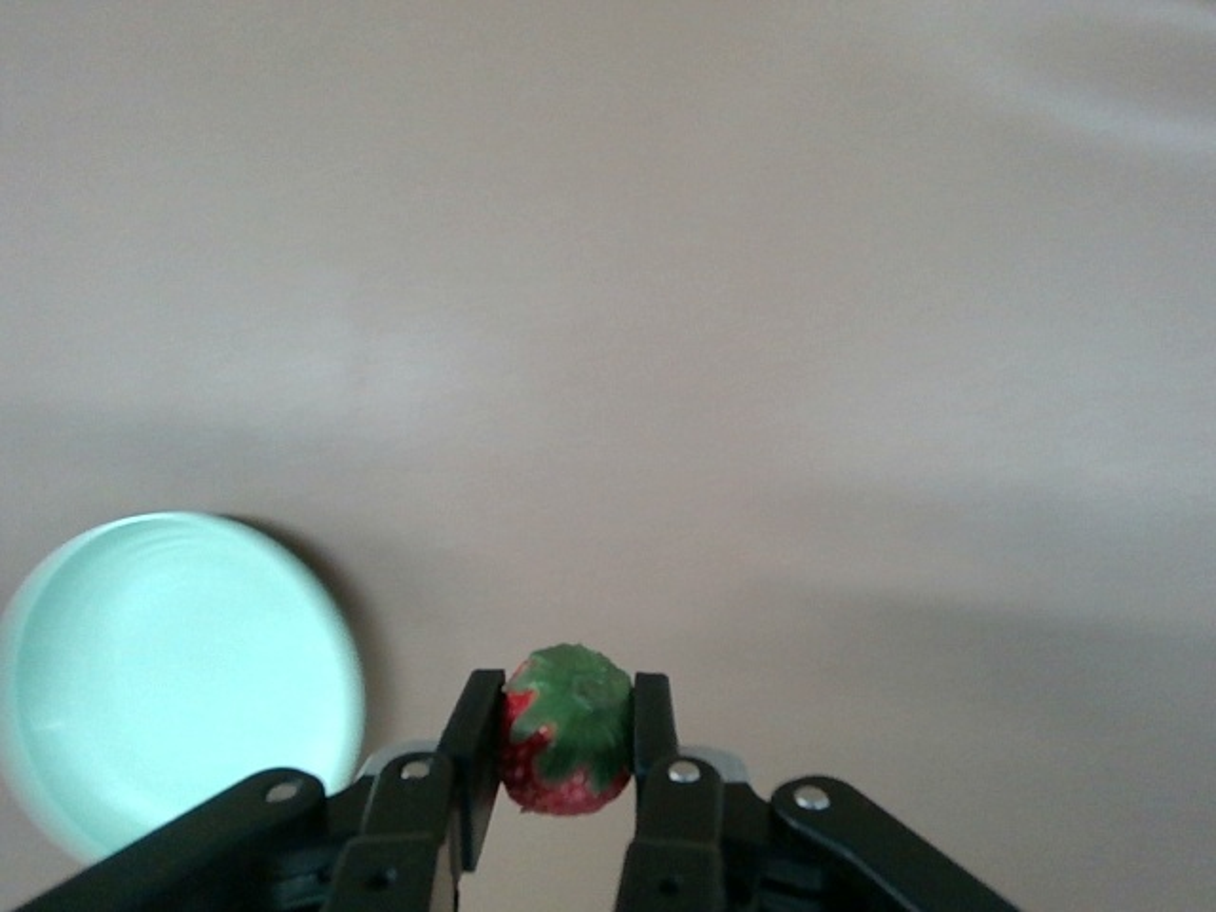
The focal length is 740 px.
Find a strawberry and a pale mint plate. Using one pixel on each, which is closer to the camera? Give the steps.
Strawberry: at (567, 717), depth ≈ 14.1 cm
Pale mint plate: at (179, 660), depth ≈ 40.6 cm
Comparison: 14.1 < 40.6
Closer: strawberry
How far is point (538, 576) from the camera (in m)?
0.393
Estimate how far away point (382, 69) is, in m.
0.391
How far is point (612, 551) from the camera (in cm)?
38.9
